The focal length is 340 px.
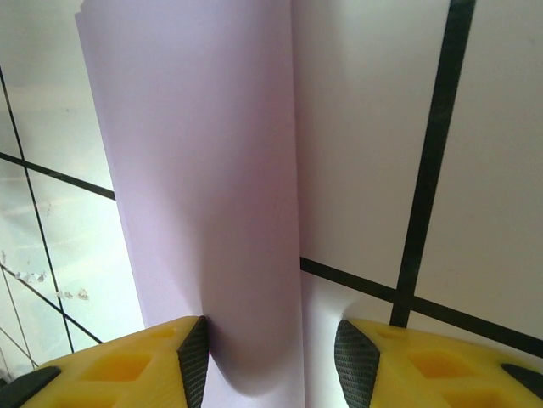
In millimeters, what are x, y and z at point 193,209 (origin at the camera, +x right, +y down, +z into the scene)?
(-23, 1, 101)

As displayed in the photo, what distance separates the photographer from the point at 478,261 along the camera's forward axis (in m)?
0.06

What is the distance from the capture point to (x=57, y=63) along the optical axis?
0.399ft

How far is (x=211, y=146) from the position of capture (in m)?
0.09

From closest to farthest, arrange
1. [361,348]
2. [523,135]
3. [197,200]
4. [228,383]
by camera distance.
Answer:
[523,135] < [361,348] < [197,200] < [228,383]

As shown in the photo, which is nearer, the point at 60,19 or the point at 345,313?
the point at 345,313

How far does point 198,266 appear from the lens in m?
0.11

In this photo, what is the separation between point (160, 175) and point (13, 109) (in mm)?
103

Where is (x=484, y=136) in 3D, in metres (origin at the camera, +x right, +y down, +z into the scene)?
(0.035, -0.012, 0.055)

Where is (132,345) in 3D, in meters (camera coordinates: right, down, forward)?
(-0.030, 0.030, 0.073)

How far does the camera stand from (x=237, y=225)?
93 mm

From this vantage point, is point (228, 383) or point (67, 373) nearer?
point (67, 373)

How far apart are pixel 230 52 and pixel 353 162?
0.125 ft

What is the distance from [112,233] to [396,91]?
12.2 cm

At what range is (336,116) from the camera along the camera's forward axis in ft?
0.22

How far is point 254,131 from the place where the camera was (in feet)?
0.26

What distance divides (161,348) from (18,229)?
7.42 inches

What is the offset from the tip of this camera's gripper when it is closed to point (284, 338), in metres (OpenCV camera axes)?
(0.002, 0.002, 0.000)

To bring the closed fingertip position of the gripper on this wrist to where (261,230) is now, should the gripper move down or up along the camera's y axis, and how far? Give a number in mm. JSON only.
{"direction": "up", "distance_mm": 28}

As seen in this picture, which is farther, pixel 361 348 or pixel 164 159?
pixel 164 159

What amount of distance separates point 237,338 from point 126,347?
0.138ft

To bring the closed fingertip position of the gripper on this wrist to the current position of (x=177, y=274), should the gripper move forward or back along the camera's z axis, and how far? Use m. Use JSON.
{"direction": "forward", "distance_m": 0.025}

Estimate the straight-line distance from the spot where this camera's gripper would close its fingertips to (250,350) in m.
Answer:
0.02

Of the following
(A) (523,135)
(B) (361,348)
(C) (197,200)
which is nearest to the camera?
(A) (523,135)

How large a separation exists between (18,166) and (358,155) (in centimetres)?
18.3

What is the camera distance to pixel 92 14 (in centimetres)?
10.0

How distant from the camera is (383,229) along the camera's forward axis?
70 mm
